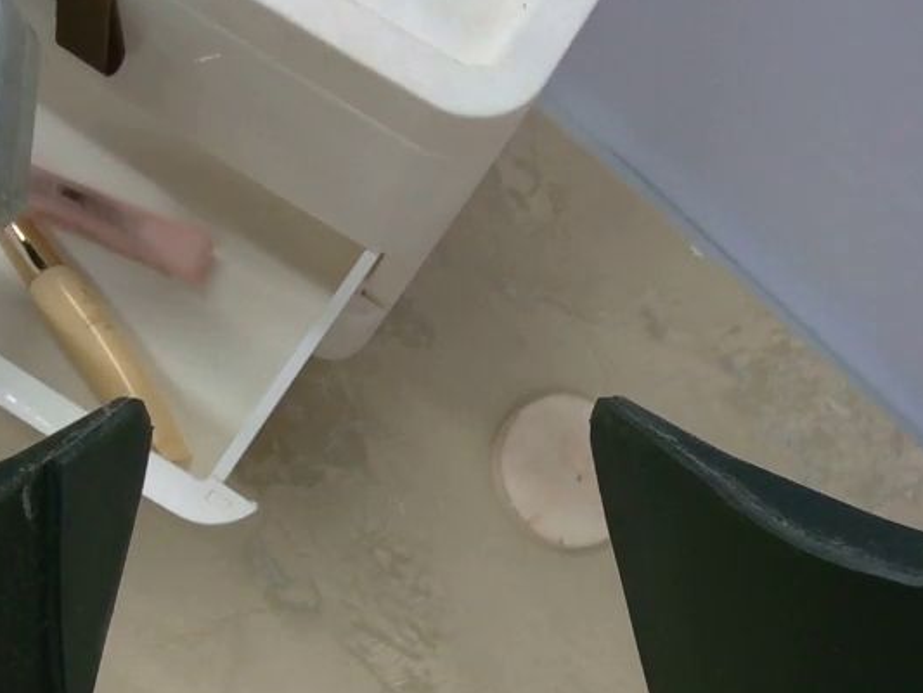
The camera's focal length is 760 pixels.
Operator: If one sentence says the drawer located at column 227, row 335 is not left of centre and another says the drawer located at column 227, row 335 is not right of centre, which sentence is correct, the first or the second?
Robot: The second
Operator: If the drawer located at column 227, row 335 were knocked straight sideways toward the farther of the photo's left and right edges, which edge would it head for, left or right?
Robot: Right
